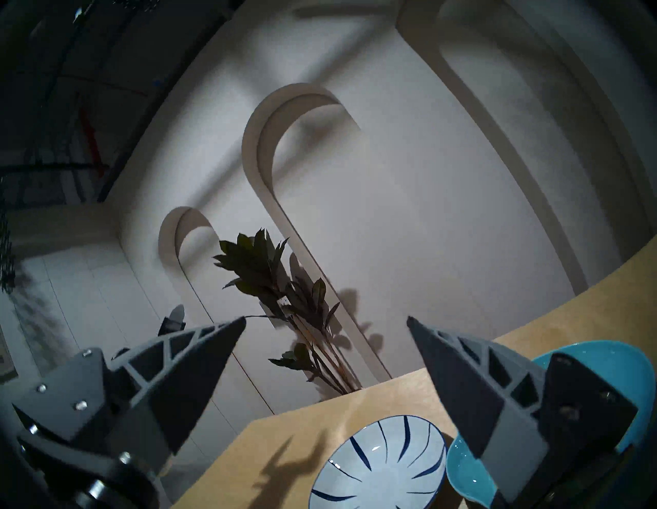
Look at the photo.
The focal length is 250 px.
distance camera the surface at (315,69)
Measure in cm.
About 141.0 cm

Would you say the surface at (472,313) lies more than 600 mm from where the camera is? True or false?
True

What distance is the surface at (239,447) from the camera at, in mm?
About 631 mm

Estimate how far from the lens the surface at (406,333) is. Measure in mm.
About 1717 mm

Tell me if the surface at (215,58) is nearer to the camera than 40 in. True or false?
False

